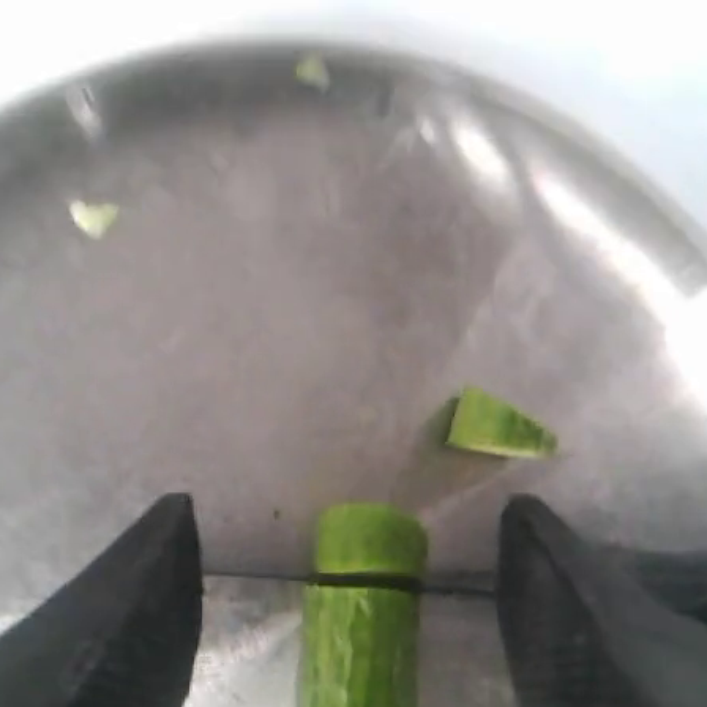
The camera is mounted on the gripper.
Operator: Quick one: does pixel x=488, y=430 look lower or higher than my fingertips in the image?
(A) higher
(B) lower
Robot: (A)
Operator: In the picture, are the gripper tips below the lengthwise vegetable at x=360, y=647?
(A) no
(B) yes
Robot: (A)
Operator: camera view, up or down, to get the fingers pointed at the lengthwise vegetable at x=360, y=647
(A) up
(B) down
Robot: (B)
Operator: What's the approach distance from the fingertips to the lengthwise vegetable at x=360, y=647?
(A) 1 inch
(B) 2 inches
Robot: (A)
